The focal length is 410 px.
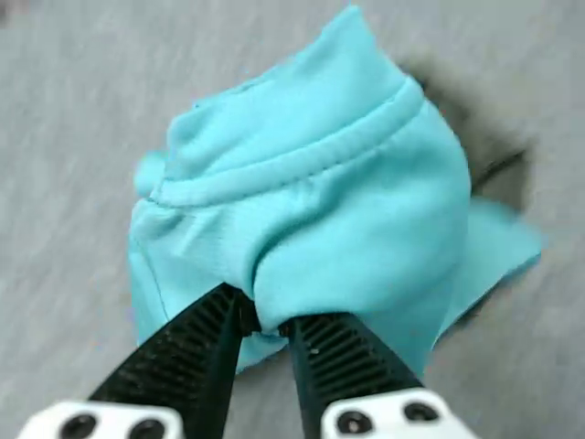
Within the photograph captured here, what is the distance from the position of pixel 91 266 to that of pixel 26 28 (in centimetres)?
19.6

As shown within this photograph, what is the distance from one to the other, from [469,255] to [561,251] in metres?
0.06

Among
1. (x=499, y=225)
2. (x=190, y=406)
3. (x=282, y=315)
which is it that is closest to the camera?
(x=190, y=406)

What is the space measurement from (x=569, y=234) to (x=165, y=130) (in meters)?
0.27

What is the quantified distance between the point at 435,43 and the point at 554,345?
209 millimetres

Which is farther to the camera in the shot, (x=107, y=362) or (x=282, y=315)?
(x=107, y=362)

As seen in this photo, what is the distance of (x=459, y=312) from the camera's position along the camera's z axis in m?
0.24

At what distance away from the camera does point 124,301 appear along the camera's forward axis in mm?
272

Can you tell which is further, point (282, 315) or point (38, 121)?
point (38, 121)

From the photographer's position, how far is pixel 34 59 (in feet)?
1.03

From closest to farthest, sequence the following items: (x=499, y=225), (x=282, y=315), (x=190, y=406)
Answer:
(x=190, y=406), (x=282, y=315), (x=499, y=225)

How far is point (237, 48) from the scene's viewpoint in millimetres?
300

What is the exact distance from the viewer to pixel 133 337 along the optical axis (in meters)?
0.27

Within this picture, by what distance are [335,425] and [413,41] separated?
28.4cm

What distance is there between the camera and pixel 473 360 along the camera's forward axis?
0.818 feet

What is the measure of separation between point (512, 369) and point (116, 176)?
11.03 inches

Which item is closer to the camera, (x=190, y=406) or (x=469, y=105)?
(x=190, y=406)

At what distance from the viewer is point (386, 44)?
29.4cm

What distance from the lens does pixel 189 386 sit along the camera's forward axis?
0.08 metres

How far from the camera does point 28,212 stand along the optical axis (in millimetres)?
288

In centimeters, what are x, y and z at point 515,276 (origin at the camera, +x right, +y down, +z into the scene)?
(14.4, 3.8, 25.7)

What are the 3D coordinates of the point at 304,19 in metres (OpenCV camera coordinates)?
(0.017, -0.141, 0.301)

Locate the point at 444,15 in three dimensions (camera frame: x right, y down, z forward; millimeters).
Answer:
(116, -141, 296)
